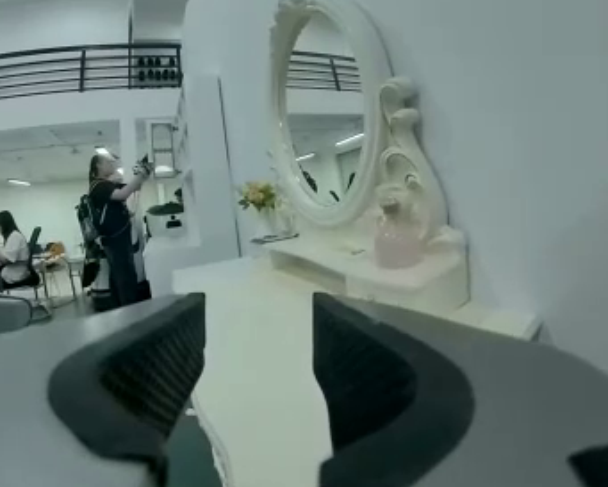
From the container at column 400, row 232 to point column 300, row 284 it is 34.1 cm.
Measured from the camera, the closer of point column 300, row 284 and the container at column 400, row 232 is the container at column 400, row 232.
Point column 414, row 177 sits deeper in the scene than point column 302, row 412, by 17.3 cm.
